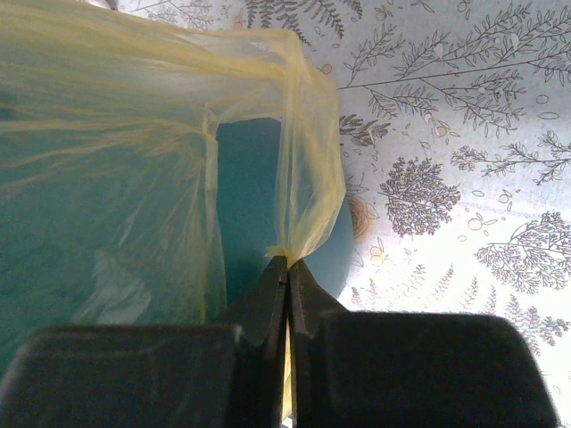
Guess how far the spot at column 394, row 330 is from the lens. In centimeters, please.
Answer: 3.4 cm
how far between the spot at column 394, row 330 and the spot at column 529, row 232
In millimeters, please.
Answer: 253 mm
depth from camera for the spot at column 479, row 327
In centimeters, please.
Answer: 3.4 cm
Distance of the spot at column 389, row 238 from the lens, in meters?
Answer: 0.284 m
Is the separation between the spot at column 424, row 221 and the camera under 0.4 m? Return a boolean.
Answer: true
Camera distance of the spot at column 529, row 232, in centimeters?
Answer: 23.4 cm
